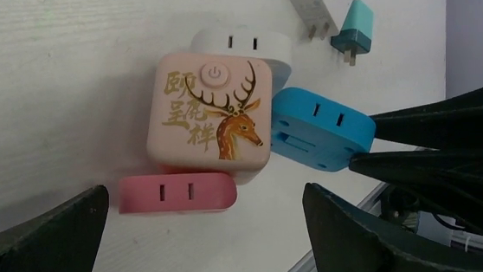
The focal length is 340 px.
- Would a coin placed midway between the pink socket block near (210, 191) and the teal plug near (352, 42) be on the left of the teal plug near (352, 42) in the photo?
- Yes
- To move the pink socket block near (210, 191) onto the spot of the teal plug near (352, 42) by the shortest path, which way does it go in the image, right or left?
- Right
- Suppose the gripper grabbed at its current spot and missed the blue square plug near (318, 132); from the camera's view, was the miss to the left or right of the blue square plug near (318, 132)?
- Left
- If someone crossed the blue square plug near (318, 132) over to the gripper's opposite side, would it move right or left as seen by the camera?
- Left
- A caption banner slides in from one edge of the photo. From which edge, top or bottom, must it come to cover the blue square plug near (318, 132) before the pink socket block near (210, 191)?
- Top
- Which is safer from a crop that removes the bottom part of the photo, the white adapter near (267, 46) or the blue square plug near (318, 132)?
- The white adapter
